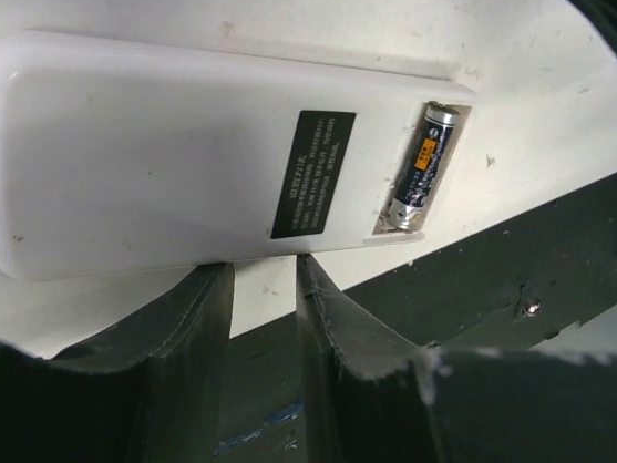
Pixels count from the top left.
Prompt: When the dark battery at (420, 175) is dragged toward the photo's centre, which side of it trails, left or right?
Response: right

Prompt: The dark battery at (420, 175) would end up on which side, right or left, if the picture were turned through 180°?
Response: left

